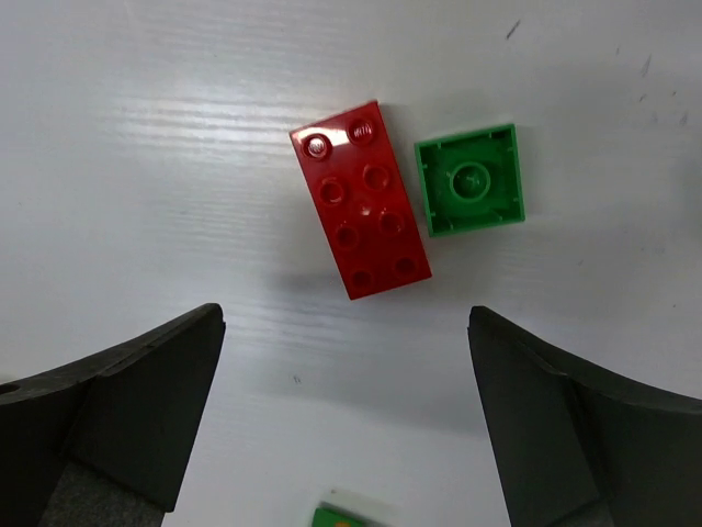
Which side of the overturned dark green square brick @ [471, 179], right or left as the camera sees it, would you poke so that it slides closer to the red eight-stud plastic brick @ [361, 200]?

right

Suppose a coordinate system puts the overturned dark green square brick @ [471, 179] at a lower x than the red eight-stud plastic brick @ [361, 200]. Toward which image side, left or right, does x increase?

left

